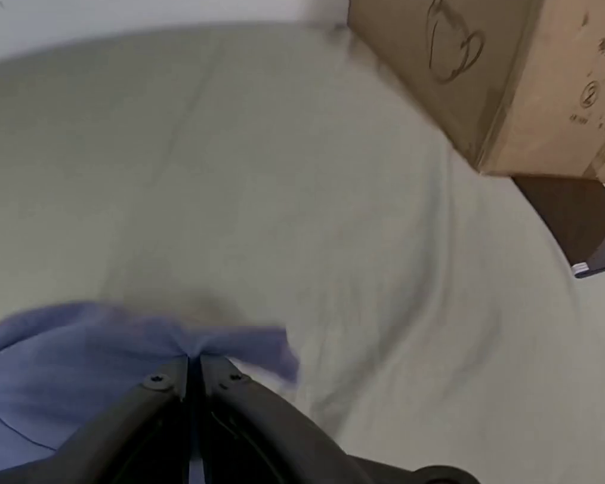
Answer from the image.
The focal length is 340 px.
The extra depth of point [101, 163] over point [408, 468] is 127 mm.
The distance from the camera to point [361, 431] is 208 mm.
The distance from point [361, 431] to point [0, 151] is 522 mm.
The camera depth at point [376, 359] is 241 mm.
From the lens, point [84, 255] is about 250 mm away.
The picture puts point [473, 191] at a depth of 380 mm.
